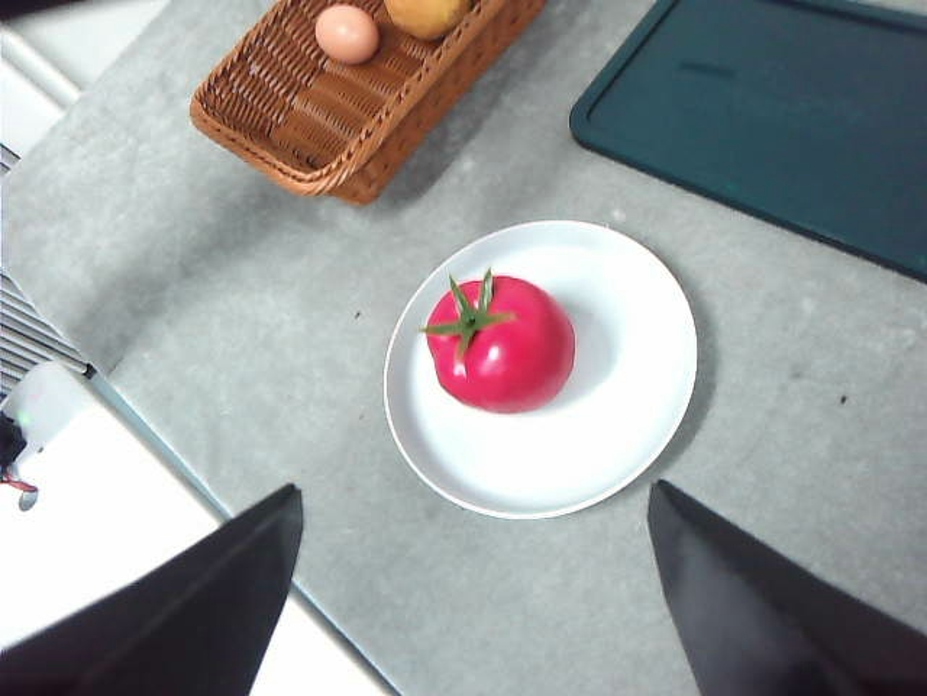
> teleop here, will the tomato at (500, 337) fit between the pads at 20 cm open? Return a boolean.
true
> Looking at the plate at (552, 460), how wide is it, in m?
0.185 m
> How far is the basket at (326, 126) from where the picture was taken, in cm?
54.6 cm
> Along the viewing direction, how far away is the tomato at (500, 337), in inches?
13.2 in
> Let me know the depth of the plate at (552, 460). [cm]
36.5 cm
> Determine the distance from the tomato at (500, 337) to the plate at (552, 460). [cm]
8.0 cm
